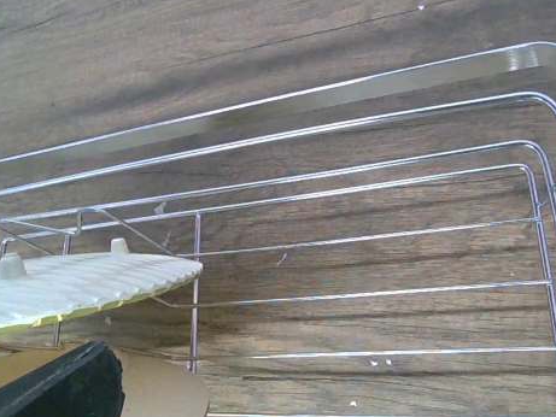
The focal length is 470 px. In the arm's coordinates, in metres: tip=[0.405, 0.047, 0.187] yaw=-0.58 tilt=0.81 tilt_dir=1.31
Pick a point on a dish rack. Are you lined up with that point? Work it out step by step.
Dish rack: at (387, 305)
Where the gripper would land if it went straight down: (441, 363)
Offset right in the picture ≈ -0.028 m
Offset up in the picture ≈ 0.030 m
Picture right, in the arm's axes = (cos(yaw), sin(yaw)) = (cos(-0.58), sin(-0.58)) = (0.836, -0.548)
Picture up, in the arm's axes = (-sin(yaw), cos(yaw)) = (0.548, 0.836)
Move = offset right × picture right + offset up × picture up = -0.028 × (0.836, -0.548) + 0.030 × (0.548, 0.836) = (-0.007, 0.040) m
Goal = tip + move = (0.405, 0.047) + (-0.007, 0.040) = (0.398, 0.087) m
Distance to move = √((-0.007)² + 0.040²) = 0.041 m
Lined up (within 0.02 m)? 0.041 ≥ 0.02, so no
